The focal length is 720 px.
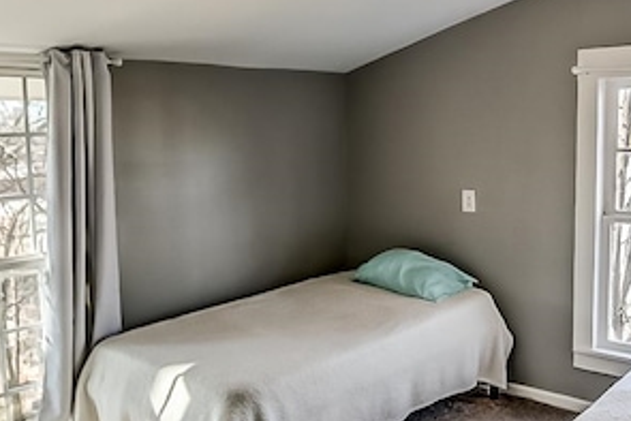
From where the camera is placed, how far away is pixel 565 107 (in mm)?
3457

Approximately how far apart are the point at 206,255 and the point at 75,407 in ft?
3.16

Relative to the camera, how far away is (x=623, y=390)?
7.30ft

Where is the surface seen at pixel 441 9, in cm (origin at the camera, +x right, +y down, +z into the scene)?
(62, -99, 351)

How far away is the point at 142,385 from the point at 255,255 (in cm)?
125

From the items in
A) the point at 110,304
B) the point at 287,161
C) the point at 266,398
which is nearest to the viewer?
the point at 266,398

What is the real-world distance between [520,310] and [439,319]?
609 millimetres

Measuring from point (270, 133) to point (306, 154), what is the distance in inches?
12.1

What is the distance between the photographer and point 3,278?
10.2 ft

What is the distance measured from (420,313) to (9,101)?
2015 mm

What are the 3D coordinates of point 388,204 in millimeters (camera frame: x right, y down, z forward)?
(438, -38, 4280)

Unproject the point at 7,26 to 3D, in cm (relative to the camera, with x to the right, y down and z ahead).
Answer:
(-112, -67, 273)

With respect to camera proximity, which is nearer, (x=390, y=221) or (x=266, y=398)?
(x=266, y=398)

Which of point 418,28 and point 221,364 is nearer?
point 221,364

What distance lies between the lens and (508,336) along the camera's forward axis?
3755 millimetres

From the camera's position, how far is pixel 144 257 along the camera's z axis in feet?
11.4

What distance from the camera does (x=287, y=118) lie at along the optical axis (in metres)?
4.07

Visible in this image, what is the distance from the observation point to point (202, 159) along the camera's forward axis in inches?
144

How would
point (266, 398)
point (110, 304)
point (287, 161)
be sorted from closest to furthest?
1. point (266, 398)
2. point (110, 304)
3. point (287, 161)

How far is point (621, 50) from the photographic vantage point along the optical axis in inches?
127

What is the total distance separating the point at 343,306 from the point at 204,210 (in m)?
0.86

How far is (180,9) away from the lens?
2866 millimetres

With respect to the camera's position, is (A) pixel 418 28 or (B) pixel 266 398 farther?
(A) pixel 418 28
